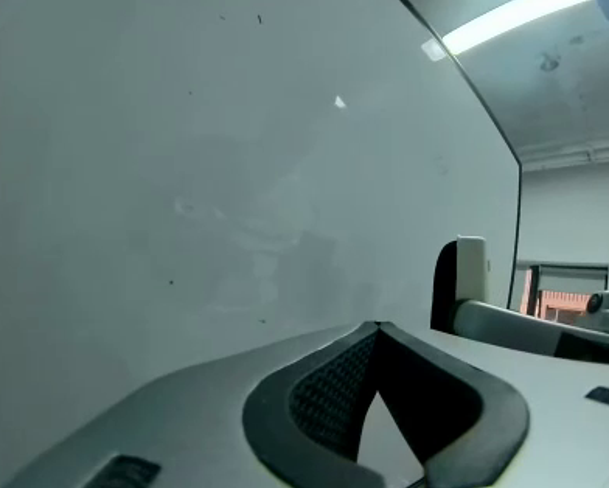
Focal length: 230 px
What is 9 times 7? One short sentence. Nine times seven is 63.
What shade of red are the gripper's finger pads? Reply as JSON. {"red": false, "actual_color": "black"}
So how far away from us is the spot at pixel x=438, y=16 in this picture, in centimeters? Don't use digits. one hundred forty centimetres
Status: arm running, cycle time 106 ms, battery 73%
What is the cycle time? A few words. 106 ms
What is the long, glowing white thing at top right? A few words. A ceiling light
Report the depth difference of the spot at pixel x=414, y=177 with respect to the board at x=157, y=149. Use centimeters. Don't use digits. twelve centimetres
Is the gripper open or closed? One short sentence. The gripper looks closed, with its tips together.
